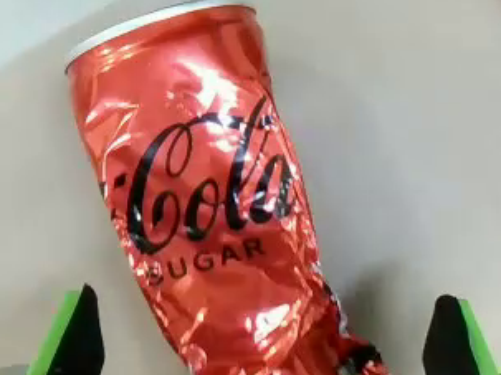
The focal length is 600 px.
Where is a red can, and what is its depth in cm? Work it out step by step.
Pixel: (232, 271)
Endpoints: (145, 293), (314, 230)
Apparent size = sqrt((314 - 145)**2 + (293 - 230)**2) = 180 px
True size ~ 4.1 cm
Depth = focal length * true size / apparent size = 600 * 4.1 / 180 = 13.7 cm
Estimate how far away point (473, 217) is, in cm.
17.5
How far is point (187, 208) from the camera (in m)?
0.129
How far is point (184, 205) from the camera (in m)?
0.129
